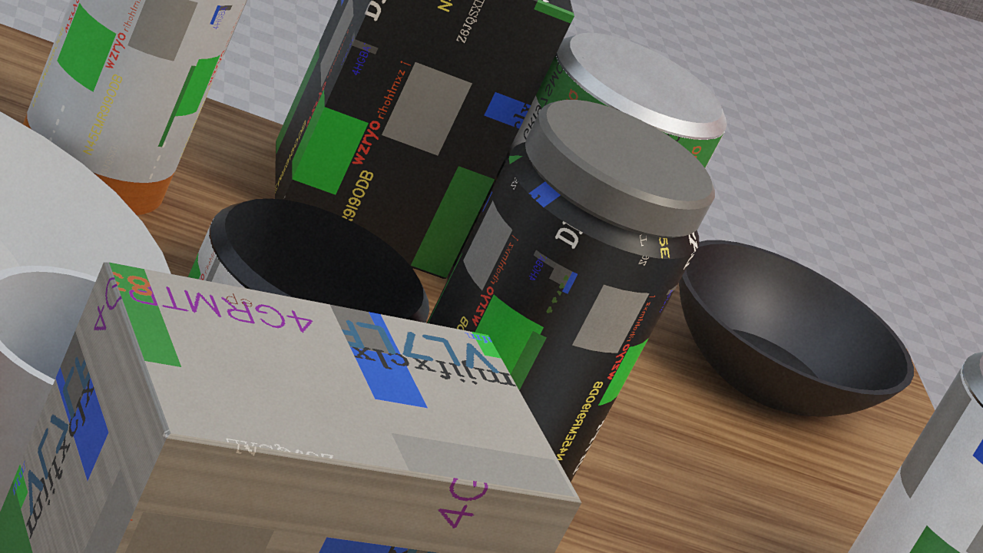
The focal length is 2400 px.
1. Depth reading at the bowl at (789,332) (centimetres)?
around 104.7 centimeters
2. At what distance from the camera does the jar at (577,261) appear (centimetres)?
around 78.9 centimeters
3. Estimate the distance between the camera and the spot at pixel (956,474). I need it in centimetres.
around 82.1 centimeters
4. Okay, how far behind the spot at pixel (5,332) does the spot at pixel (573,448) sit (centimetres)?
around 14.4 centimeters
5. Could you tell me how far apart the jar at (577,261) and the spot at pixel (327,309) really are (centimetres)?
around 24.8 centimeters
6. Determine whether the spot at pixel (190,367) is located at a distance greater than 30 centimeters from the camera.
yes
